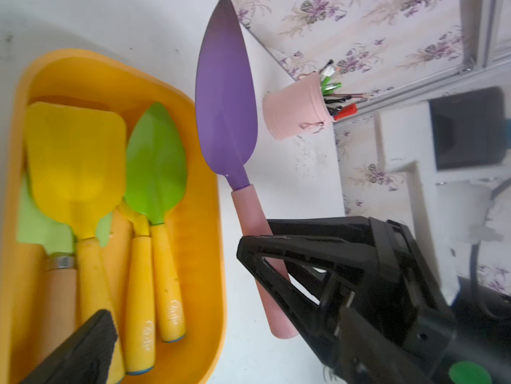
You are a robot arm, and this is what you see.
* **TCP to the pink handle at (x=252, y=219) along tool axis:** 8 centimetres.
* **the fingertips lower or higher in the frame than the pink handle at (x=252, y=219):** Lower.
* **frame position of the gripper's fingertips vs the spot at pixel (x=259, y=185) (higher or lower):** Lower.
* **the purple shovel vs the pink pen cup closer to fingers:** The purple shovel.
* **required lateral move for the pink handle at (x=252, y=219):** Right.
